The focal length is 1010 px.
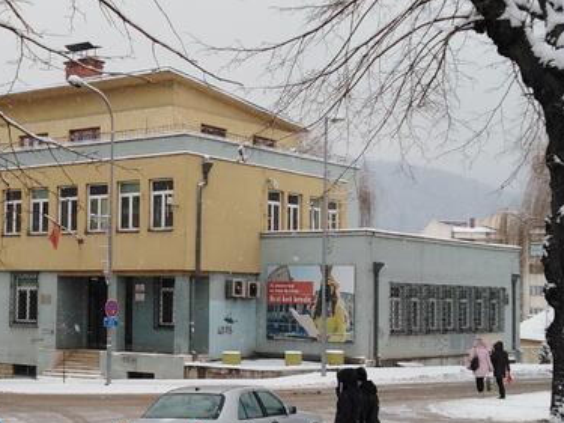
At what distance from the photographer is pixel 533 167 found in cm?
1305

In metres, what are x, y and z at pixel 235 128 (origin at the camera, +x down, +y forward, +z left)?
(-4.14, 51.25, 2.41)

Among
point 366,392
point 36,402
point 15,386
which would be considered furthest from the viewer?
point 15,386

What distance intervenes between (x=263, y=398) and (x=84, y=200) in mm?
27765

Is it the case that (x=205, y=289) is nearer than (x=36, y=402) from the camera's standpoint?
No

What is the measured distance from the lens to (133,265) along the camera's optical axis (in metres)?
41.3

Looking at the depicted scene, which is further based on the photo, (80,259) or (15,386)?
(80,259)

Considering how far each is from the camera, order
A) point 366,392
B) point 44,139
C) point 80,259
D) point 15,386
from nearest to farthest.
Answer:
1. point 44,139
2. point 366,392
3. point 15,386
4. point 80,259

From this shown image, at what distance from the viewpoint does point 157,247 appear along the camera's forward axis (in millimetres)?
40666

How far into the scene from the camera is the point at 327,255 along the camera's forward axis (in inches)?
1513

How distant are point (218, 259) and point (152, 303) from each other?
4047mm

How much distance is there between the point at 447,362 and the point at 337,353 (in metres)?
8.83

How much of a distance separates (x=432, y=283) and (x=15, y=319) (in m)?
18.8

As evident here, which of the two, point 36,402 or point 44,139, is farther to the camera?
point 36,402

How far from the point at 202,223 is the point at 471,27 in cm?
3193

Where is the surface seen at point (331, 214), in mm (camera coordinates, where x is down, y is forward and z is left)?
(174, 48738, -2260)

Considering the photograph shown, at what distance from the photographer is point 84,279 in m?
45.0

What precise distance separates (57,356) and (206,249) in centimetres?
887

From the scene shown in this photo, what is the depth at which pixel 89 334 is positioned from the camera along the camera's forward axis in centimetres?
4502

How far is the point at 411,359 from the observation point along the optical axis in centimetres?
4410

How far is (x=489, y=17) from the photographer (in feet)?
25.6

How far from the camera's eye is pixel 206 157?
40360 mm

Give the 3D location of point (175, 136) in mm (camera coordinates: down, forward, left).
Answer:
(-2992, 40317, 4291)
